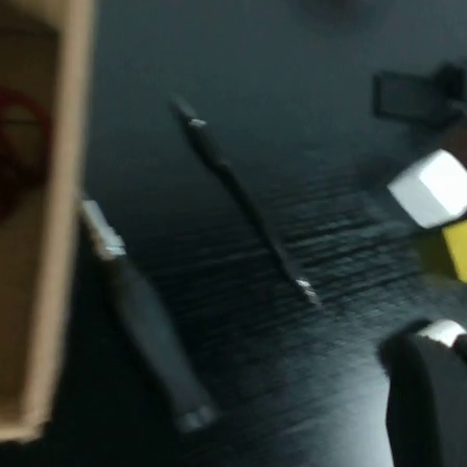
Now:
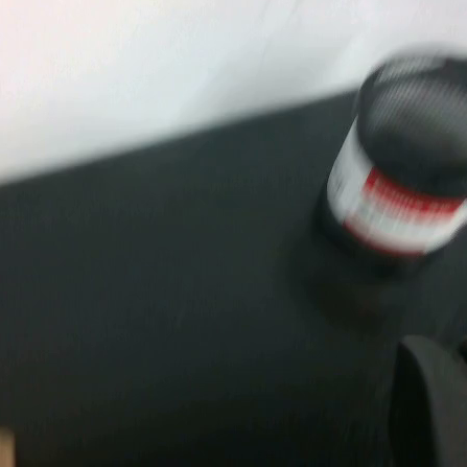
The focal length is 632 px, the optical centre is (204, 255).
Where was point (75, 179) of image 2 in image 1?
out of view
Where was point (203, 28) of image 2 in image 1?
out of view
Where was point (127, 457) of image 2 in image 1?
[154, 46]
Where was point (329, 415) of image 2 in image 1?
[327, 43]
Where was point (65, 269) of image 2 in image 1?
out of view
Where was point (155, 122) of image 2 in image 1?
out of view
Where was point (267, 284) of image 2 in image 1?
out of view
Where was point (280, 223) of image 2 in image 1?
out of view
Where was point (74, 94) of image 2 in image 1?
out of view
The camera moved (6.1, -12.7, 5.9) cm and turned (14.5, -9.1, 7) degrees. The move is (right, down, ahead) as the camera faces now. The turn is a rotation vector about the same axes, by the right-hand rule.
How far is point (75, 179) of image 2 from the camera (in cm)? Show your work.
Same point in image 1: out of view, so can't triangulate
Estimated depth ≈ 39.9 cm
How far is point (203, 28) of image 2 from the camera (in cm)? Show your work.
Same point in image 1: out of view, so can't triangulate
Estimated depth ≈ 33.1 cm
